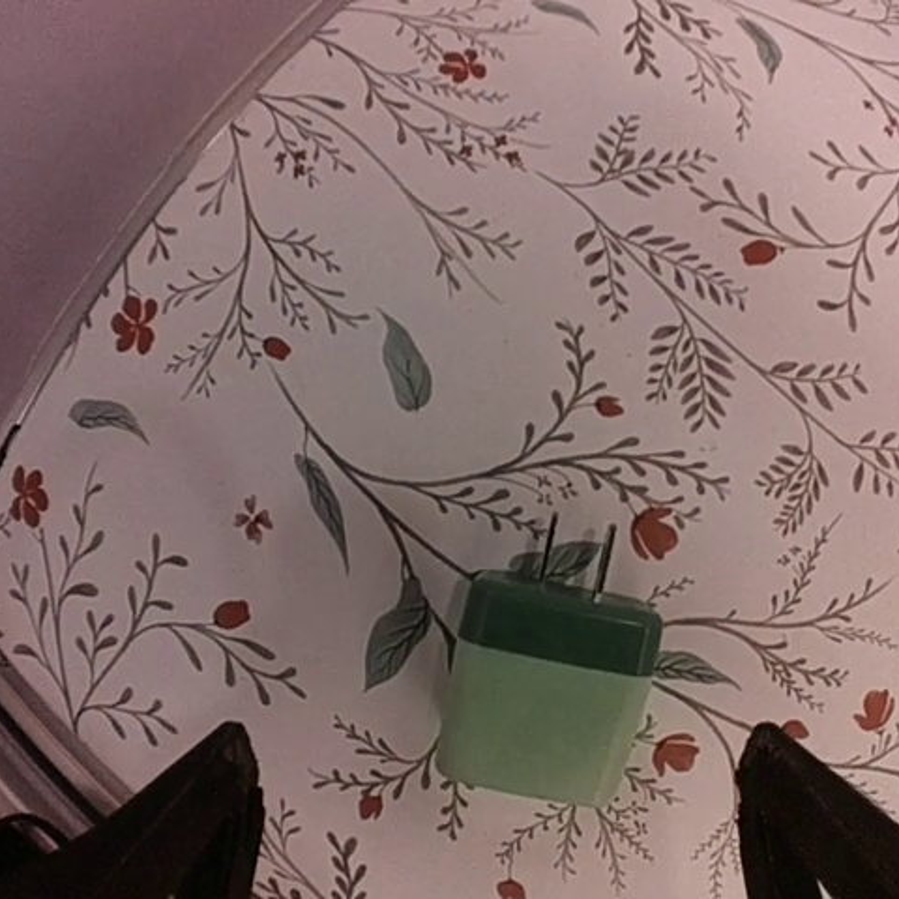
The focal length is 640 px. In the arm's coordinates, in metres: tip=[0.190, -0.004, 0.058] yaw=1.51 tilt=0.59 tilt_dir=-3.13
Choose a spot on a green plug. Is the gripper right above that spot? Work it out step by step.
Green plug: at (553, 665)
Going straight down, the gripper lands at: (505, 722)
Gap right in the image: about 0.009 m
Gap up in the image: about 0.012 m
Image right, in the arm's axes = (cos(yaw), sin(yaw)) = (cos(1.51), sin(1.51)) = (0.061, 0.998)
Image up, in the arm's axes = (-sin(yaw), cos(yaw)) = (-0.998, 0.061)
Move = gap right * image right + gap up * image up = 0.009 * (0.061, 0.998) + 0.012 * (-0.998, 0.061) = (-0.011, 0.010) m
New position = tip + move = (0.190, -0.004) + (-0.011, 0.010) = (0.179, 0.006) m
Length of the move = sqrt((-0.011)^2 + 0.010^2) = 0.015 m
Lined up (within 0.02 m)? 0.015 < 0.02, so yes
